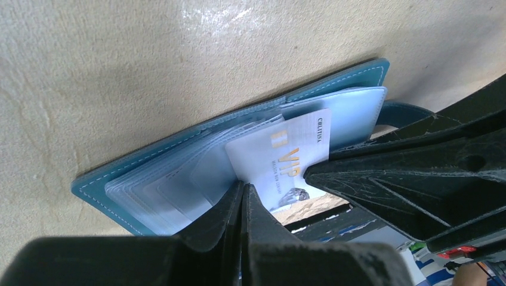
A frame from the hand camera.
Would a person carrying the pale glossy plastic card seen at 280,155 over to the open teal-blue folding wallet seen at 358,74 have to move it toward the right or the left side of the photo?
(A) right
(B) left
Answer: A
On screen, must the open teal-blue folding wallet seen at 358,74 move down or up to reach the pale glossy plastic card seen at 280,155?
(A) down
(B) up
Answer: A
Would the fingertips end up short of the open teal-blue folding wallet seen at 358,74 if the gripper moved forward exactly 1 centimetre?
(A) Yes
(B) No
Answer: A
